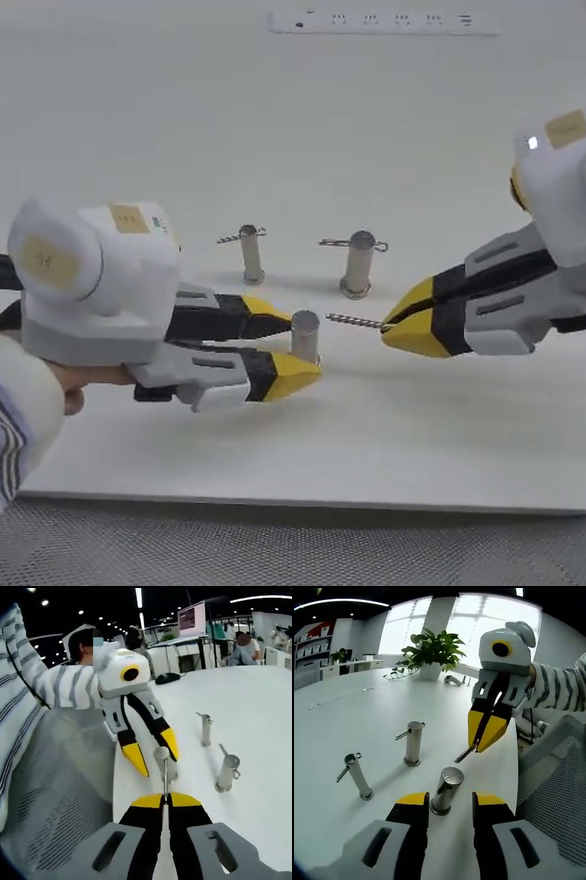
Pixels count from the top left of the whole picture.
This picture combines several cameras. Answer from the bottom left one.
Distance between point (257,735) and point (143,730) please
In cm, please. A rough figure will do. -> Point (257,735) and point (143,730) sit about 25cm from each other.
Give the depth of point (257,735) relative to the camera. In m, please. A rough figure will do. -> From where the picture was taken, point (257,735) is about 0.19m away.
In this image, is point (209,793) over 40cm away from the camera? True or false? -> false
